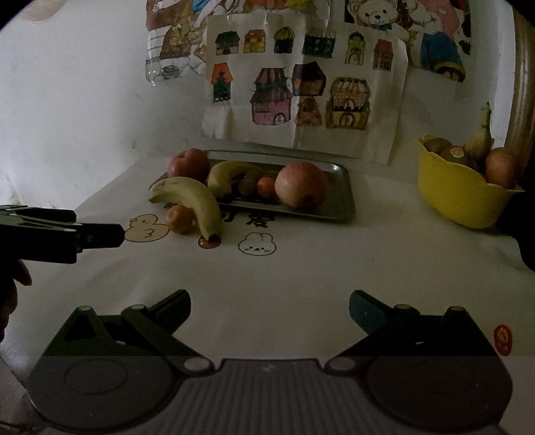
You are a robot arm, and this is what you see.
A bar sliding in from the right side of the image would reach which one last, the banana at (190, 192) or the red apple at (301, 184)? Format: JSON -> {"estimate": "the banana"}
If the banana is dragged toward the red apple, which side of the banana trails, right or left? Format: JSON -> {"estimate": "left"}
